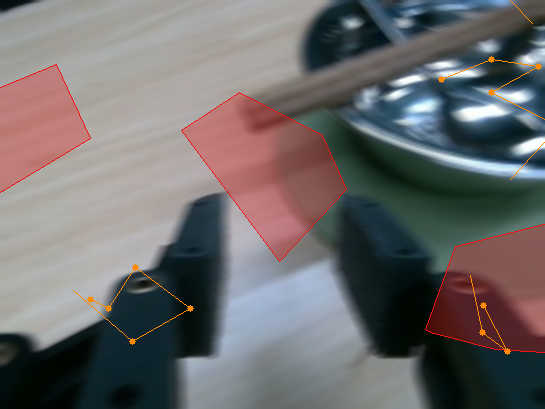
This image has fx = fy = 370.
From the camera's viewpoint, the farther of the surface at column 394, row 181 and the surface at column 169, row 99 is the surface at column 169, row 99.
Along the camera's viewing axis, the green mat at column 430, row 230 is 5.9 inches out.
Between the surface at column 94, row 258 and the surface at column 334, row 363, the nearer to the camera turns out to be the surface at column 334, row 363.
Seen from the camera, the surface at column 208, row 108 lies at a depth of 8.4 inches.
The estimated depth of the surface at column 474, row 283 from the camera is 2.8 inches.
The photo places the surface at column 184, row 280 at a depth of 2.9 inches.
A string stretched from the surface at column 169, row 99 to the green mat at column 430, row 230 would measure 6.4 inches.
